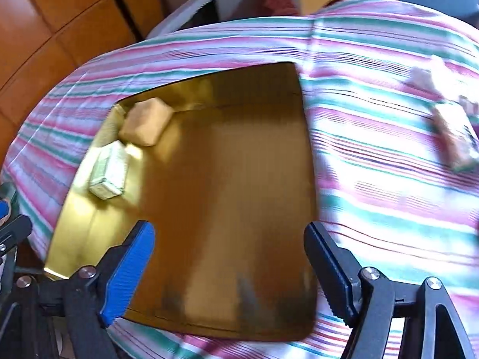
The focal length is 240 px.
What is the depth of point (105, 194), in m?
0.28
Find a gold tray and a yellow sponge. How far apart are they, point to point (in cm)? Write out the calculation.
Gold tray: pixel (230, 182), depth: about 25.6 cm
Yellow sponge: pixel (146, 121), depth: about 29.8 cm
Gap across the image: about 13.1 cm
Depth gap = 29.8 - 25.6 = 4.2 cm
Straight-line distance = sqrt(gap across the image^2 + depth gap^2) = sqrt(13.1^2 + 4.2^2) = 13.8 cm
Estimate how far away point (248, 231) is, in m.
0.22
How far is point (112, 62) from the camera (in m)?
0.61
